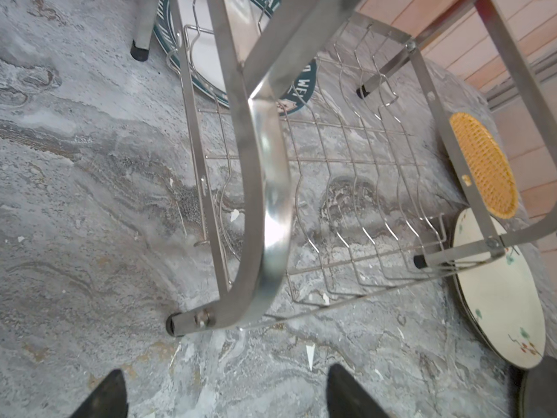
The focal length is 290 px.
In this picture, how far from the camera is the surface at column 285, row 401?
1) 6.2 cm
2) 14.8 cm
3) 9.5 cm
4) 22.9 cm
4
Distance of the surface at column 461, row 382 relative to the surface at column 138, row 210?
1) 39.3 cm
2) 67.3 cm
1
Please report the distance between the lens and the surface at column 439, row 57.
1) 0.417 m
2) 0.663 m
2
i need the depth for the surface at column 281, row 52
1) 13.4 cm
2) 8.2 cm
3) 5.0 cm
2
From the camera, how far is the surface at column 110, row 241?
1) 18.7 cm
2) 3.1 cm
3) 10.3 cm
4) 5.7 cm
1
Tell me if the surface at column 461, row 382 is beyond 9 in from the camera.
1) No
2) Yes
2
